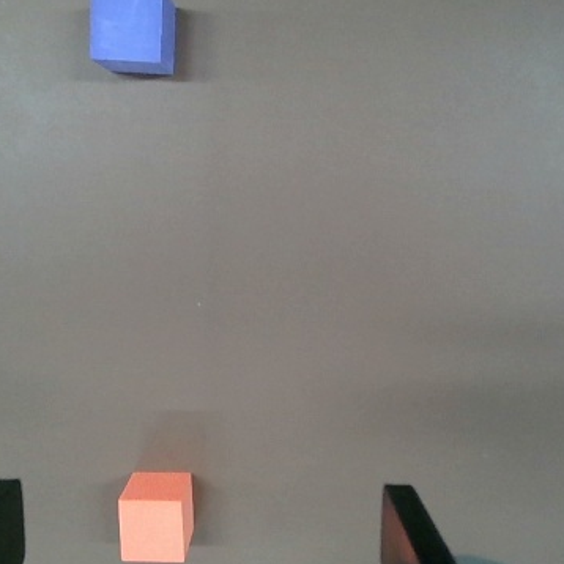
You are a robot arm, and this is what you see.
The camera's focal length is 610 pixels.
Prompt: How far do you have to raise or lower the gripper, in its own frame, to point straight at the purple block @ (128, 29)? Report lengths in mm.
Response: up: 219

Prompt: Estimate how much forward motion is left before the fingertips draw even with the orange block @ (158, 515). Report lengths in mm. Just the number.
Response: 382

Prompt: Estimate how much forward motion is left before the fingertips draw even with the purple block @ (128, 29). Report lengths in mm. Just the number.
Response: 360

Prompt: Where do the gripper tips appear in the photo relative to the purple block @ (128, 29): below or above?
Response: below

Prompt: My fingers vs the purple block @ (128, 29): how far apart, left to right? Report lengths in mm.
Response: left: 84

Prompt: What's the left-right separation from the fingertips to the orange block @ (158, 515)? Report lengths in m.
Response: left: 0.069

